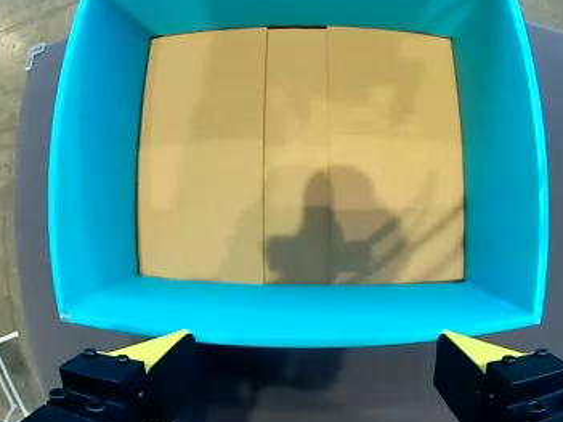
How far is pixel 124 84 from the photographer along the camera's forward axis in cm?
31.5

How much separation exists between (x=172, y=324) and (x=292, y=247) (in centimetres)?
15.2

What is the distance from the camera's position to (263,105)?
0.34m

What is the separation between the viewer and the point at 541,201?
18.7 centimetres

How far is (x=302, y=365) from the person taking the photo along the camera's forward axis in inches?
13.53

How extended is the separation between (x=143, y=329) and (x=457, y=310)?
0.24 metres

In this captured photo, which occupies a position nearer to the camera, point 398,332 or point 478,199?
point 398,332

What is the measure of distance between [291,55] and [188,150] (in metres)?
0.15

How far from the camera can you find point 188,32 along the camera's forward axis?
0.35 metres

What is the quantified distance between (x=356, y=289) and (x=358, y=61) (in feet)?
0.78

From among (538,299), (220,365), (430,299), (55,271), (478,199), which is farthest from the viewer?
(220,365)

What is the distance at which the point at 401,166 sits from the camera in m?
0.33

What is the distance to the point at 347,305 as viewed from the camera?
0.27 meters

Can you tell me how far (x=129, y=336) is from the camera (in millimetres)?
364

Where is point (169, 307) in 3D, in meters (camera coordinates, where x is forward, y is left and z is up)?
(0.261, 0.094, -0.078)

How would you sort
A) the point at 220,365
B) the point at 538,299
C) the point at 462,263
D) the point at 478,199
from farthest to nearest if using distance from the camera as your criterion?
the point at 220,365
the point at 462,263
the point at 478,199
the point at 538,299

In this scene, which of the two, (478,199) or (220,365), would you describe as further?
(220,365)

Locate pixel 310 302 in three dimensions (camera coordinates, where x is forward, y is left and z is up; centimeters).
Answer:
(28.3, -2.4, -7.8)

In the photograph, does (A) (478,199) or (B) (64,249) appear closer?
(B) (64,249)

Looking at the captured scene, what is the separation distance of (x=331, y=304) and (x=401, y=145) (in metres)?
0.17

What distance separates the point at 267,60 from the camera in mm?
340

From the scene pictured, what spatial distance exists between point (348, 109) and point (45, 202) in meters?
0.40

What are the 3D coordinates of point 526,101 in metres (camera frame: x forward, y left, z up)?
(0.192, -0.178, 0.081)
